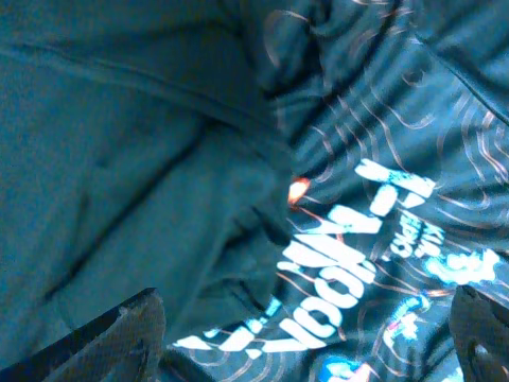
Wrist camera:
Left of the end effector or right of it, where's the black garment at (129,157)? left
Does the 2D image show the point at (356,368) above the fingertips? no
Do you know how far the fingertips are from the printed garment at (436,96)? 18.4 cm
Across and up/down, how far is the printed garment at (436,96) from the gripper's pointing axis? 8.6 cm right and 3.3 cm up
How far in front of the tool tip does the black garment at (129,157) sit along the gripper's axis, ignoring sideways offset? 14.1 cm
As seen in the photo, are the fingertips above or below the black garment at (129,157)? below
